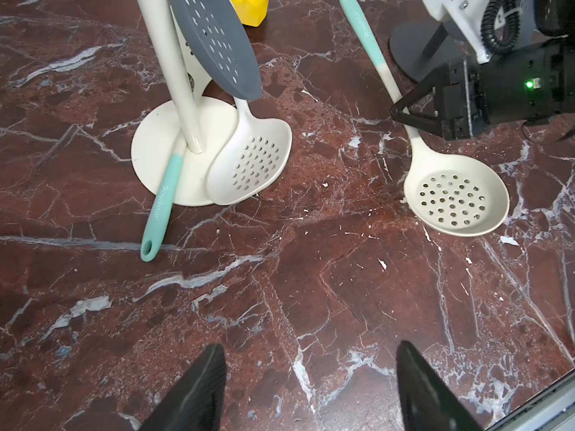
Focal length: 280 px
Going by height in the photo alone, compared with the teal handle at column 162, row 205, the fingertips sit lower.
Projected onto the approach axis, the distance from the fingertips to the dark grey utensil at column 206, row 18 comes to 185 mm.
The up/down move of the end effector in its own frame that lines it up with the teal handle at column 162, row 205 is 50 mm down.
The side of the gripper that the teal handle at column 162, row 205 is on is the left.
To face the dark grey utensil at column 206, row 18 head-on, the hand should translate 80 mm left and 105 mm up.
